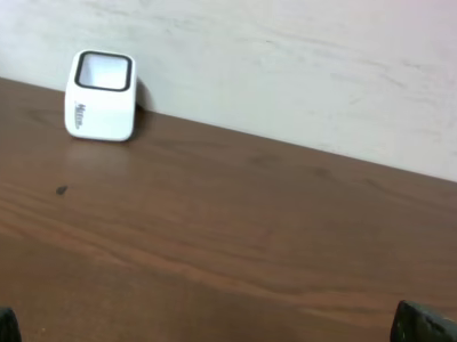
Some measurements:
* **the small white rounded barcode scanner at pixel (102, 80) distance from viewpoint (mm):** 491
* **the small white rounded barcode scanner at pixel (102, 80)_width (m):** 0.086
